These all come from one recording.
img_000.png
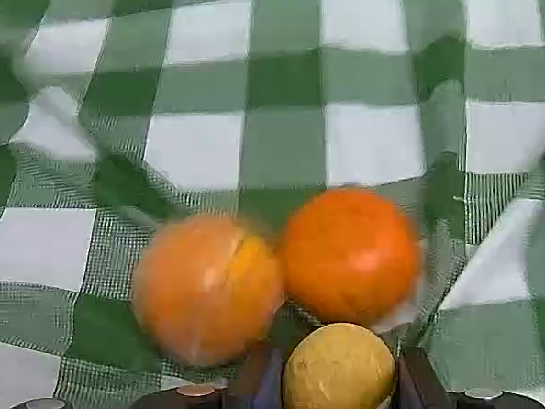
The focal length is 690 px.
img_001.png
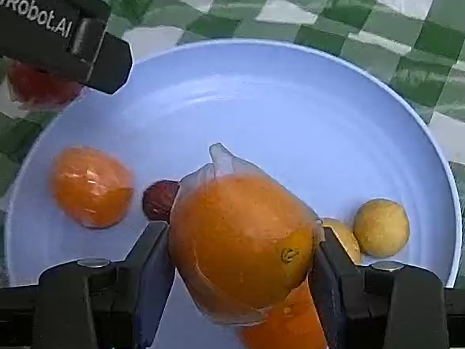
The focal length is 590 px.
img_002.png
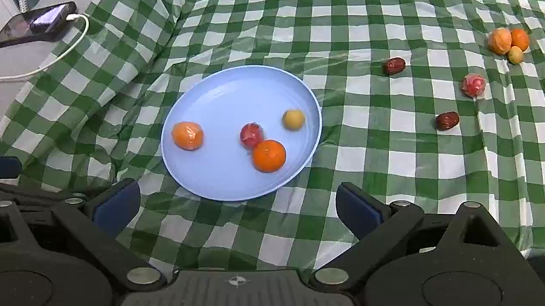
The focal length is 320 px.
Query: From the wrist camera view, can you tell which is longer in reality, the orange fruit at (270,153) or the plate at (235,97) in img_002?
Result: the plate
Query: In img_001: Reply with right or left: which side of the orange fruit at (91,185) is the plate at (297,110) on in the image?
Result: right
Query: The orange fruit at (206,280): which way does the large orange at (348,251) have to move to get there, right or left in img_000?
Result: left
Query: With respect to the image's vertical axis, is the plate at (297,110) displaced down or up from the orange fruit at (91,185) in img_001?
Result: up
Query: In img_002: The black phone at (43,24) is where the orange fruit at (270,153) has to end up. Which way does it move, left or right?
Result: left
